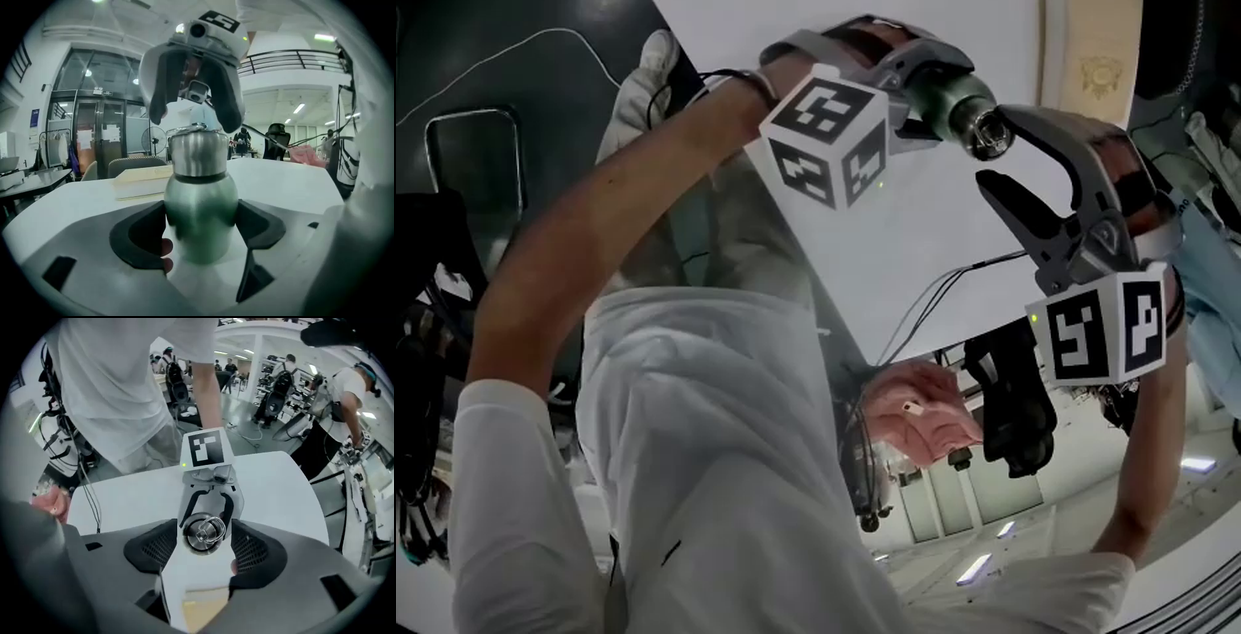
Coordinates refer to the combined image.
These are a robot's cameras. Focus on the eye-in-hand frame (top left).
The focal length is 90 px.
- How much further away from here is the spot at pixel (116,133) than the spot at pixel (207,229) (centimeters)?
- 227.2 cm.
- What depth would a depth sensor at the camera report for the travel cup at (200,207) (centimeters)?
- 6.4 cm.
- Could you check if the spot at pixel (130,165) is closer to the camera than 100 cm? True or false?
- True.
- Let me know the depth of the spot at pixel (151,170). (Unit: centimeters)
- 29.1 cm.
